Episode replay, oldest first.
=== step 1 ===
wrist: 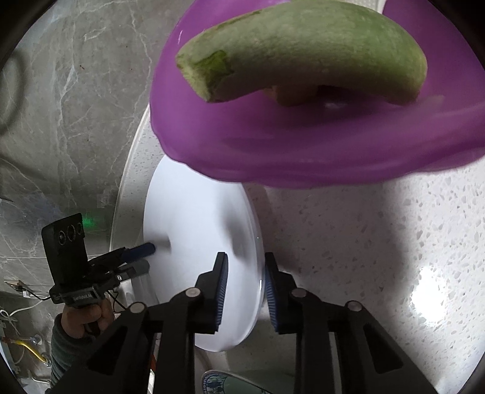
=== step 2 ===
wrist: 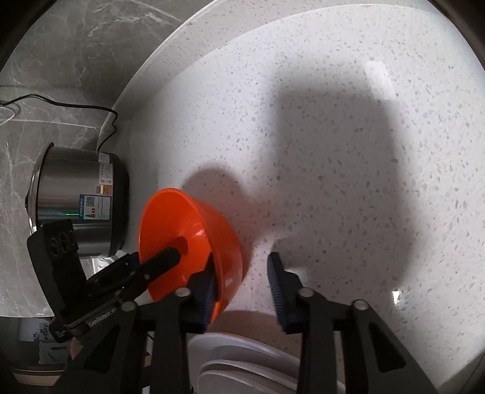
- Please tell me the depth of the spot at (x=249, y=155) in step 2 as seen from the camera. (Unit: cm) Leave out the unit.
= 14.1
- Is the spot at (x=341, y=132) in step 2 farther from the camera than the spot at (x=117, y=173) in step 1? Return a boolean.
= false
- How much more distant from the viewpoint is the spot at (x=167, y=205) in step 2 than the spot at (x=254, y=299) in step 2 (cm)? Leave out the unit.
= 2.1
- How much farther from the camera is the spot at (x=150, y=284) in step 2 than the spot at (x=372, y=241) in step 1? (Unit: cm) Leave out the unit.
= 6.9
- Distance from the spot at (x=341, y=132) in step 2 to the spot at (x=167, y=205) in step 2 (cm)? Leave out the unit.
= 14.4
